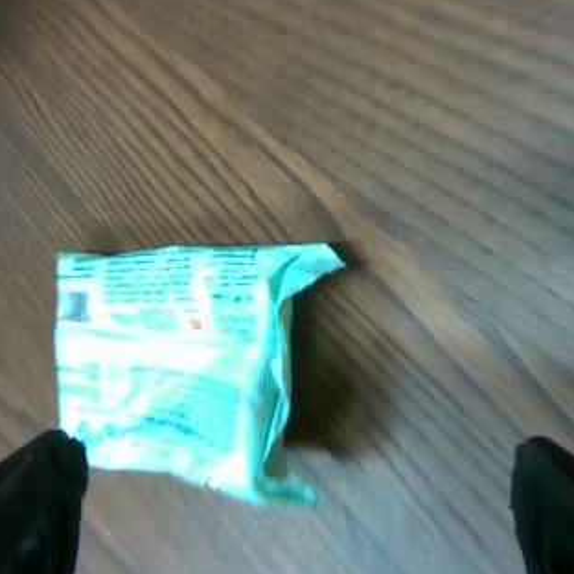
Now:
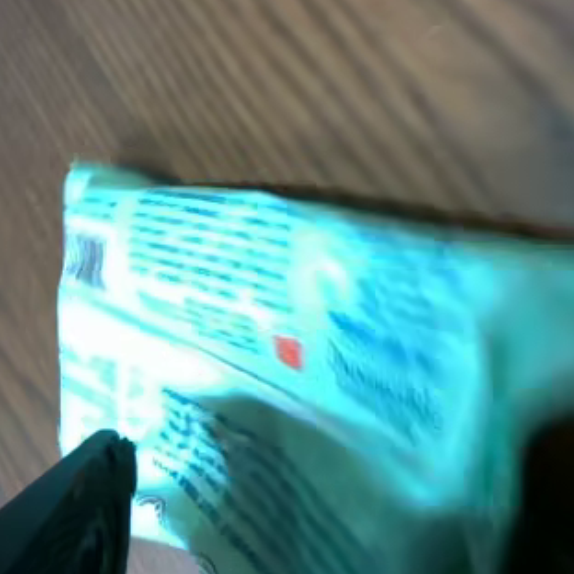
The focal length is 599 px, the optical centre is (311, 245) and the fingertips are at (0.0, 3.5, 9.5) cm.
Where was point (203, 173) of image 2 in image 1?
[142, 247]
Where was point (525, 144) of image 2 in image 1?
[299, 211]
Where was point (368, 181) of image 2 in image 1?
[232, 238]
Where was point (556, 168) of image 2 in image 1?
[313, 220]
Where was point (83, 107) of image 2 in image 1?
[62, 216]
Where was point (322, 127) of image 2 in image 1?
[207, 213]
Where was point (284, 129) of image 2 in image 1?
[187, 216]
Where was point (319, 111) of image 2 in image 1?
[205, 205]
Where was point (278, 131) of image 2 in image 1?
[184, 218]
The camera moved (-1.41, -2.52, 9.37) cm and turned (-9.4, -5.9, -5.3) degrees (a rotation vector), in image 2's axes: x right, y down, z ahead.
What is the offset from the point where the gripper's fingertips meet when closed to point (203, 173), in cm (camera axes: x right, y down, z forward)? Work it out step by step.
Same point in image 1: (142, 247)
Lens distortion: small
Without the rotation = (142, 247) rotated by (9.4, 5.9, 5.3) degrees = (210, 136)
Disparity in y = 136 - 173 = -37 px
Pixels from centre = 136 - 245 = -109 px
Depth = (focal length * move down - pixels from centre * move ahead) / disparity = (599 * (-2.52) - (-109) * 9.37) / (-37) = (-1509.48 - (-1021.33)) / (-37) = -488.15 / (-37) = 13.2 cm
Right of the camera = (x - centre x) * depth / focal length = (203 - 311) * 13.2 / 599 = -2.4 cm
Down from the camera = (y - centre y) * depth / focal length = (173 - 245) * 13.2 / 599 = -1.6 cm
From the fingertips = (right, down, depth) - fingertips = (-2.4, -1.6, 13.2) - (0.0, 3.5, 9.5) = (-2.4, -5.1, 3.7) cm
Between the fingers? no
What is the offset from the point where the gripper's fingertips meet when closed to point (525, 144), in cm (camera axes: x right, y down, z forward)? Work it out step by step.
Same point in image 1: (299, 211)
Lens distortion: small
Without the rotation = (299, 211) rotated by (9.4, 5.9, 5.3) degrees = (369, 112)
Disparity in x = 369 - 525 = -156 px
Pixels from centre = 369 - 311 = 58 px
Depth = (focal length * move right - pixels from centre * move ahead) / disparity = (599 * (-1.41) - 58 * 9.37) / (-156) = (-844.59 - 543.46) / (-156) = -1388.05 / (-156) = 8.9 cm
Right of the camera = (x - centre x) * depth / focal length = (525 - 311) * 8.9 / 599 = 3.2 cm
Down from the camera = (y - centre y) * depth / focal length = (144 - 245) * 8.9 / 599 = -1.5 cm
From the fingertips = (right, down, depth) - fingertips = (3.2, -1.5, 8.9) - (0.0, 3.5, 9.5) = (3.2, -5.0, -0.6) cm
Between the fingers? no
